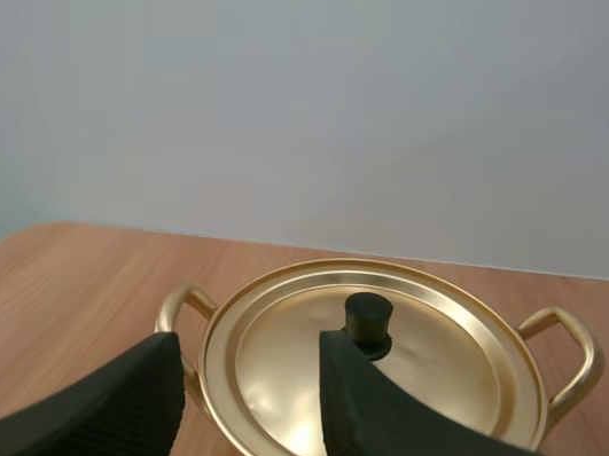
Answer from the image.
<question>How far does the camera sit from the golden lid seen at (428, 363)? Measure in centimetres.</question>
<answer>21.9 centimetres</answer>
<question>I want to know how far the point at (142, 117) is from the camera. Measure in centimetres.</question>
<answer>40.6 centimetres</answer>
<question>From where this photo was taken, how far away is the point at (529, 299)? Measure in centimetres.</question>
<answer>39.2 centimetres</answer>
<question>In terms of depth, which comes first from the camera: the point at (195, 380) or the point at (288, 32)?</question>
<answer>The point at (195, 380)</answer>
